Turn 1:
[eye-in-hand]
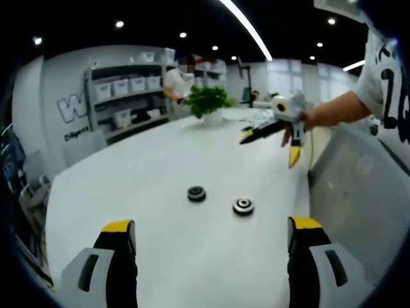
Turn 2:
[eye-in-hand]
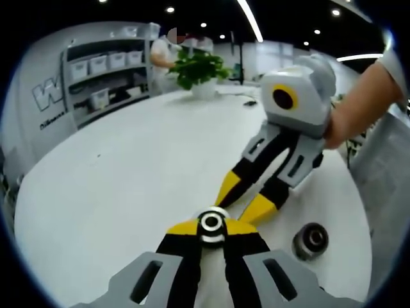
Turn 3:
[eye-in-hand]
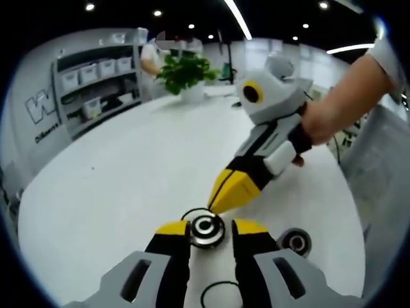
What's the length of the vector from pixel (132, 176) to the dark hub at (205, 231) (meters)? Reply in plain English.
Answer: approx 0.19m
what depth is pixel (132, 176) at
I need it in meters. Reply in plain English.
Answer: I'd say 0.23m.
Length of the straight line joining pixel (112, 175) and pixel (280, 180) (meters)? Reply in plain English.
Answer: roughly 0.33m
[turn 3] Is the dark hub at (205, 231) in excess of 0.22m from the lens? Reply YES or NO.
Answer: NO.
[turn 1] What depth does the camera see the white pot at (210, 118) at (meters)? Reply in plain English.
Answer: It's about 0.94m away.
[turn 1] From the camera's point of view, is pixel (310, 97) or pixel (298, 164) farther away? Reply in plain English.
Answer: Looks like pixel (310, 97).
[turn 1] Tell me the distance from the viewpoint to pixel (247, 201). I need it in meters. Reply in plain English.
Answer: 0.26m from the camera.
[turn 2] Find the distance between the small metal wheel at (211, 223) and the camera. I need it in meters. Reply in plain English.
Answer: Around 0.12m.
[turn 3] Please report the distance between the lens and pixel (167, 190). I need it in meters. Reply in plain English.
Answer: It's roughly 0.20m from the lens.
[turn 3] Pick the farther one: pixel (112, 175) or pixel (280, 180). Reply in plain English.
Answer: The more distant is pixel (112, 175).
